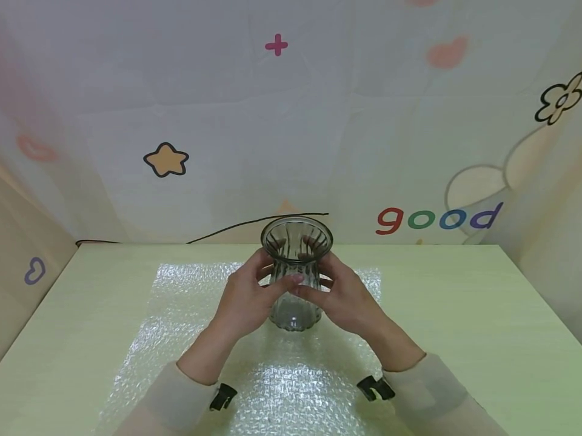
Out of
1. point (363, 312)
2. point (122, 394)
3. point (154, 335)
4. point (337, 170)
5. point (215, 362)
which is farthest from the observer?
point (337, 170)

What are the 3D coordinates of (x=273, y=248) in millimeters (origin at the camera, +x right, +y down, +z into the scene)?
(-26, 48, 443)

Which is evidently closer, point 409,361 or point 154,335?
point 409,361

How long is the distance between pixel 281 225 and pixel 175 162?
294mm

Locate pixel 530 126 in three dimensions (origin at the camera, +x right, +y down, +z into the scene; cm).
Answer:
(41.6, -17.8, 60.1)

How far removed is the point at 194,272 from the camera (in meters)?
0.654

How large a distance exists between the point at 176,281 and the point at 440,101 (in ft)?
2.036

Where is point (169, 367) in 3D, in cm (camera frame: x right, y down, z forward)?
(-14.5, 19.9, 35.6)

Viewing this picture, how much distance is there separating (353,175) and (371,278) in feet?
0.769

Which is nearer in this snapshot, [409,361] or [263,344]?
[409,361]

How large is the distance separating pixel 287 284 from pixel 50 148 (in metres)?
0.526

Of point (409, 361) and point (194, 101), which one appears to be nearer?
point (409, 361)

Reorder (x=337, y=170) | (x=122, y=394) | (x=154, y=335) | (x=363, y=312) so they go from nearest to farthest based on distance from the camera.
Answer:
1. (x=363, y=312)
2. (x=122, y=394)
3. (x=154, y=335)
4. (x=337, y=170)

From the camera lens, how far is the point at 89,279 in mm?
647

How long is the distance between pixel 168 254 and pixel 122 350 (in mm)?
275

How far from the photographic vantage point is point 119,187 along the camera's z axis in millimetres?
622

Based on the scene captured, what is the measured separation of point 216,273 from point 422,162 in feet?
1.612

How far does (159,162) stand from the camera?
0.597 m

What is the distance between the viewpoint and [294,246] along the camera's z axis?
481 millimetres

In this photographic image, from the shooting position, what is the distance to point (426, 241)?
77.0 centimetres

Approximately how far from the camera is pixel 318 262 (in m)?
0.463

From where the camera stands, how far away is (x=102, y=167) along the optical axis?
1.920ft

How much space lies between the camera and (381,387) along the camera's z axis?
39.1 cm
